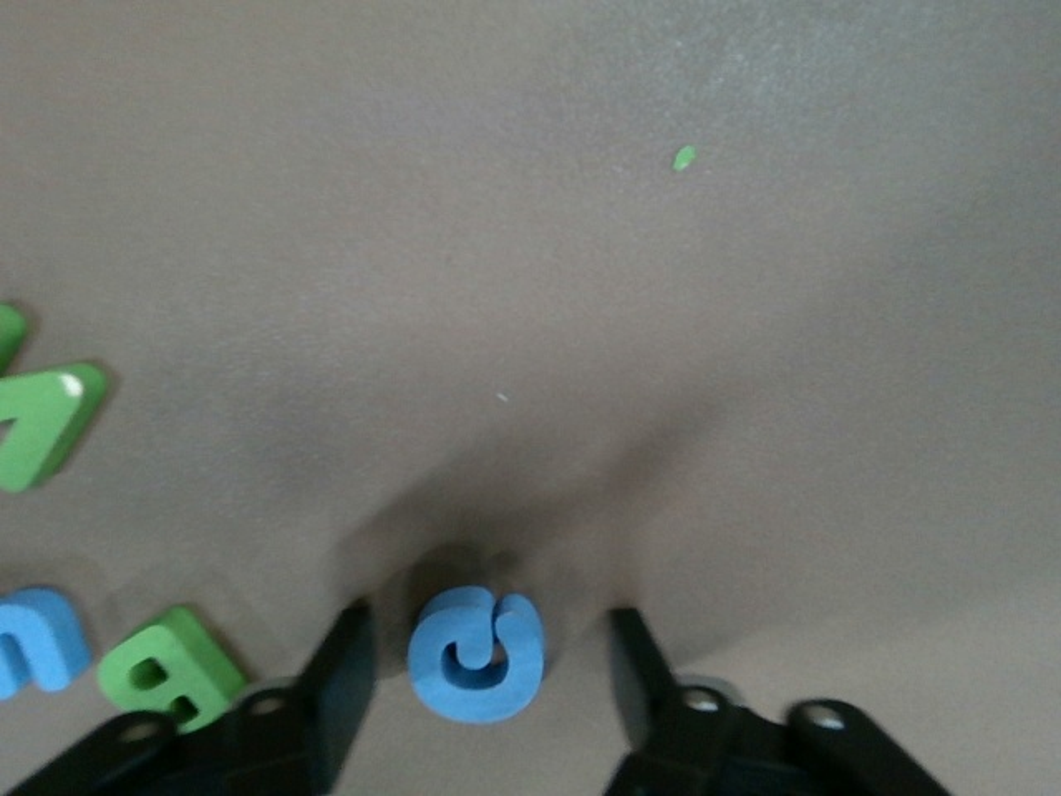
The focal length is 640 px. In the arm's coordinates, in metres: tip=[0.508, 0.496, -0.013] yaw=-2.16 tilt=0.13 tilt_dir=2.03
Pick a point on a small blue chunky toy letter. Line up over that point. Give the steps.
Small blue chunky toy letter: at (474, 655)
Where the gripper would land: (492, 634)
Gap right in the image ≈ -0.001 m
Gap up in the image ≈ 0.007 m (measured in the arm's xy plane; from this camera angle, the point appears below the landing spot)
Image right, in the arm's axes = (cos(yaw), sin(yaw)) = (cos(-2.16), sin(-2.16)) = (-0.556, -0.831)
Image up, in the arm's axes = (-sin(yaw), cos(yaw)) = (0.831, -0.556)
Move = gap right * image right + gap up * image up = -0.001 * (-0.556, -0.831) + 0.007 * (0.831, -0.556) = (0.006, -0.003) m
Goal = tip + move = (0.508, 0.496) + (0.006, -0.003) = (0.514, 0.493) m
Length of the move = sqrt(0.006^2 + (-0.003)^2) = 0.007 m
Lined up to begin with (within 0.02 m)? 0.007 < 0.02, so yes
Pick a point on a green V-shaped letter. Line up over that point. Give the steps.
Green V-shaped letter: at (42, 423)
Where the gripper would land: (492, 634)
Gap right in the image ≈ -0.090 m
Gap up in the image ≈ 0.061 m
Image right, in the arm's axes = (cos(yaw), sin(yaw)) = (cos(-2.16), sin(-2.16)) = (-0.556, -0.831)
Image up, in the arm's axes = (-sin(yaw), cos(yaw)) = (0.831, -0.556)
Move = gap right * image right + gap up * image up = -0.090 * (-0.556, -0.831) + 0.061 * (0.831, -0.556) = (0.101, 0.041) m
Goal = tip + move = (0.508, 0.496) + (0.101, 0.041) = (0.609, 0.537) m
Length of the move = sqrt(0.101^2 + 0.041^2) = 0.109 m
Lined up to begin with (within 0.02 m)? 0.109 >= 0.02, so no
